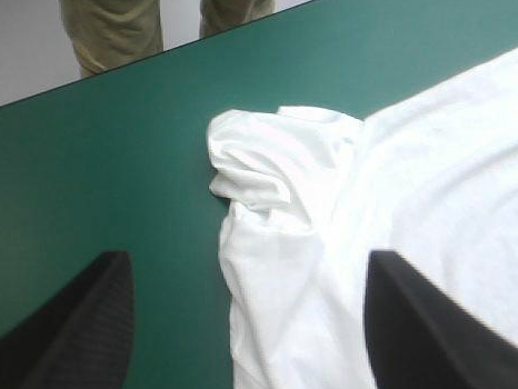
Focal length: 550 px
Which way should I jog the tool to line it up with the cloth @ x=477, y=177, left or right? Right.
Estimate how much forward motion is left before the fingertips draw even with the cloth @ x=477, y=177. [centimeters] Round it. 31cm.
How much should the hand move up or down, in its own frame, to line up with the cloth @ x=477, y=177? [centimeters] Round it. 11cm down.
